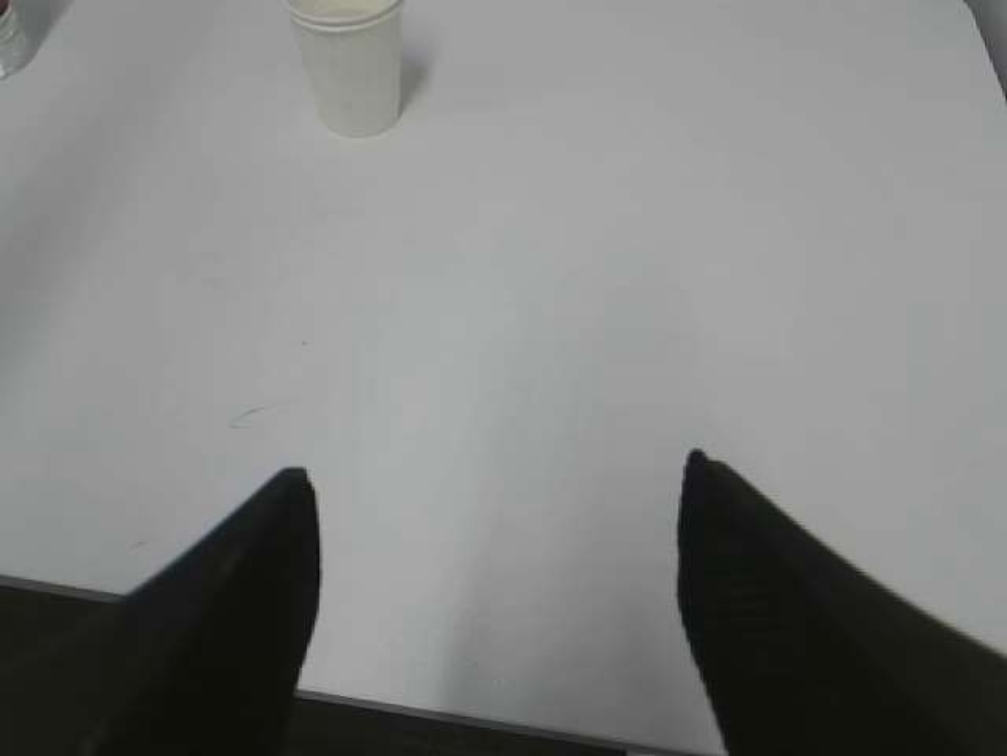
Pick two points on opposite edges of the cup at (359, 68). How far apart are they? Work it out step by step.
Real span ≈ 5.6 cm
Opposite edges: (306, 68), (400, 68)
Apparent span = 400 - 306 = 94 px
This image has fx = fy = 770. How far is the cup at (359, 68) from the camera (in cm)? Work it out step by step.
Distance from the camera = focal length * real span / apparent span = 770 * 5.6 / 94 = 45.9 cm
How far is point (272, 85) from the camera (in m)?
0.530
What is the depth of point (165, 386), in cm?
38.6
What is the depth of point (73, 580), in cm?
32.9
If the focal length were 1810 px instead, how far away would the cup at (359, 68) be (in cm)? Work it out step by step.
Distance from the camera = focal length * real span / apparent span = 1810 * 5.6 / 94 = 107.8 cm
